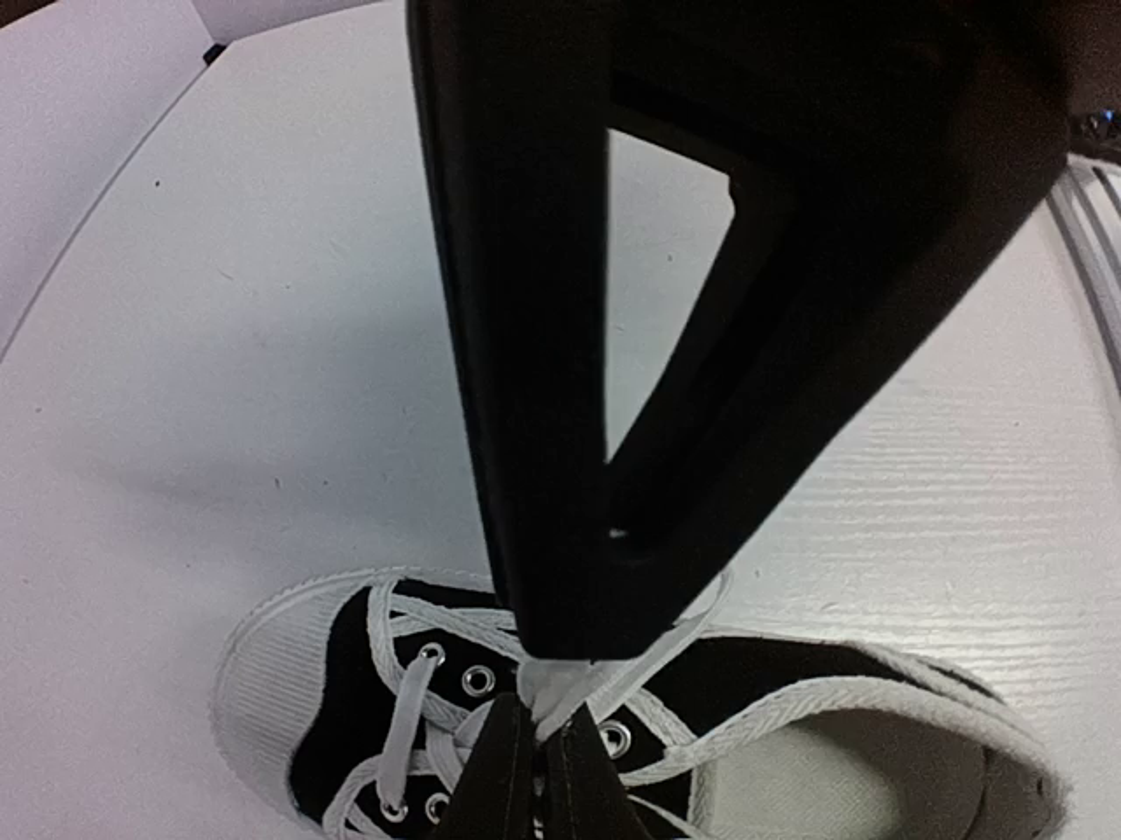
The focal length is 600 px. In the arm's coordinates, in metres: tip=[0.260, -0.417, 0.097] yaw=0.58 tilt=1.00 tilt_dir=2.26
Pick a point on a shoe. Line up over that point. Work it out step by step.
Shoe: pixel (359, 681)
Going straight down, the gripper lands at: (596, 721)
Offset right in the picture ~ -0.062 m
Offset up in the picture ~ 0.008 m
Picture right, in the arm's axes = (cos(yaw), sin(yaw)) = (cos(0.58), sin(0.58)) = (0.836, 0.548)
Picture up, in the arm's axes = (-sin(yaw), cos(yaw)) = (-0.548, 0.836)
Move = offset right * picture right + offset up * picture up = -0.062 * (0.836, 0.548) + 0.008 * (-0.548, 0.836) = (-0.056, -0.027) m
Goal = tip + move = (0.260, -0.417) + (-0.056, -0.027) = (0.204, -0.444) m
Distance to move = sqrt((-0.056)**2 + (-0.027)**2) = 0.062 m
Lined up before the move (within 0.02 m)? 0.062 >= 0.02, so no
